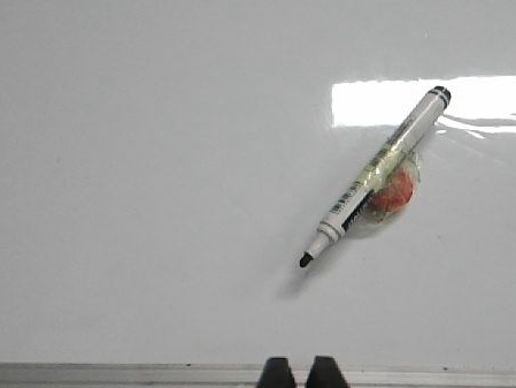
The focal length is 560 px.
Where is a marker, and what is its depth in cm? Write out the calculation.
Location: (371, 180)
Endpoints: (300, 265), (447, 89)
Size in pixels = sqrt((447 - 300)^2 + (265 - 89)^2) = 229 px
Physical size: about 13.4 cm
Depth = focal length * physical size / size in pixels = 560 * 13.4 / 229 = 32.8 cm
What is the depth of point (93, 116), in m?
0.342
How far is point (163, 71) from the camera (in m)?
0.352
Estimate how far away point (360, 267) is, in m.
0.321
